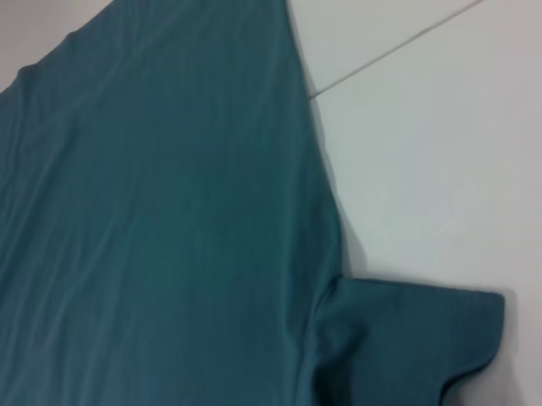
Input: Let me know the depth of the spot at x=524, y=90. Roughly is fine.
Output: 27 cm
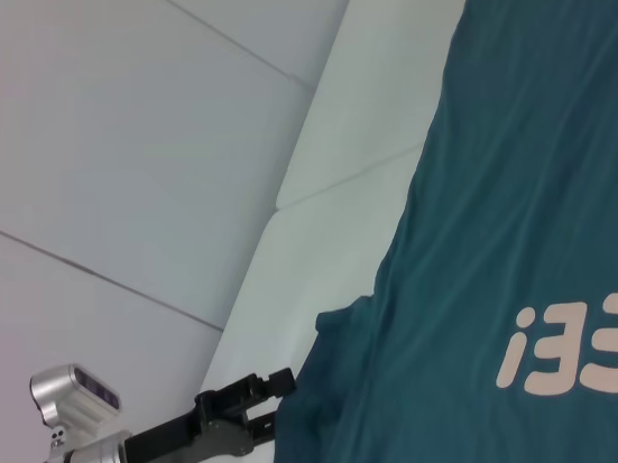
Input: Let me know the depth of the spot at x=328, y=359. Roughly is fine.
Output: 60 cm
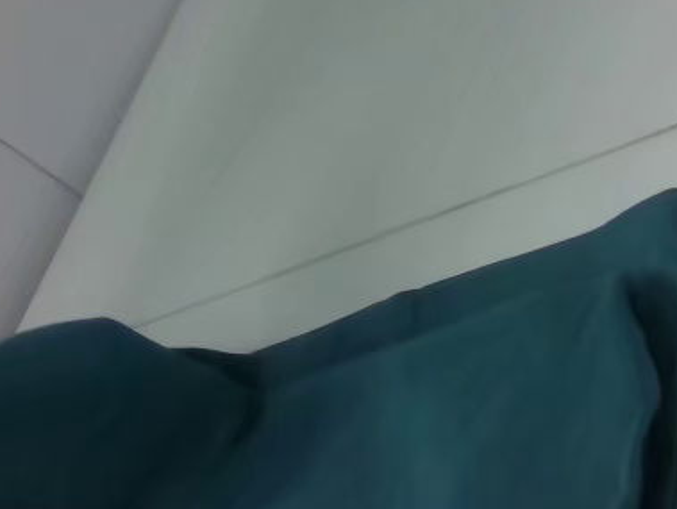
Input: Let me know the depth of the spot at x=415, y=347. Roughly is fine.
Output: 50 cm
